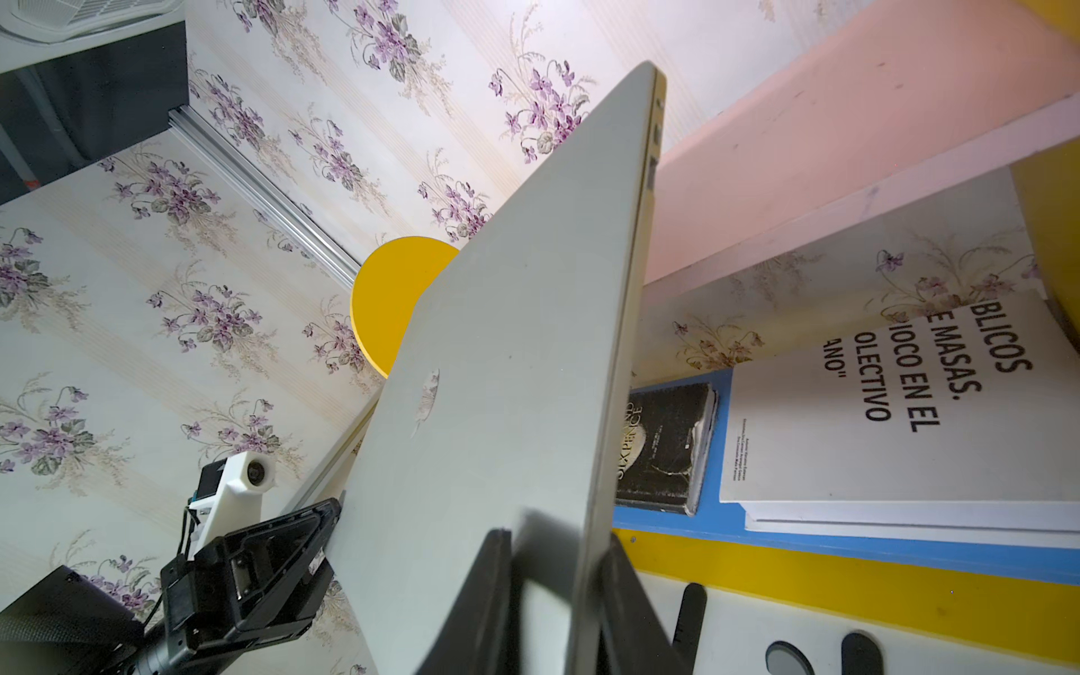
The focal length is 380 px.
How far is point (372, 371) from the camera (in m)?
0.768
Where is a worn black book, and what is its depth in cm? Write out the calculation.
Position in the image: (669, 418)
Edges: (656, 509), (674, 386)
Span in pixels = √((674 − 656)² + (509 − 386)²) = 124 px
True span ≈ 14.9 cm
Depth = focal length × true span ÷ span in pixels = 380 × 14.9 ÷ 124 = 45.7 cm
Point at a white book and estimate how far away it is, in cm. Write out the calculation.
Position in the image: (917, 423)
Edges: (899, 524), (903, 323)
Span in pixels = √((903 − 899)² + (524 − 323)²) = 201 px
True span ≈ 15.1 cm
Depth = focal length × true span ÷ span in pixels = 380 × 15.1 ÷ 201 = 28.5 cm
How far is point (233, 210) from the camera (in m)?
0.676
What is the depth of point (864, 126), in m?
0.153
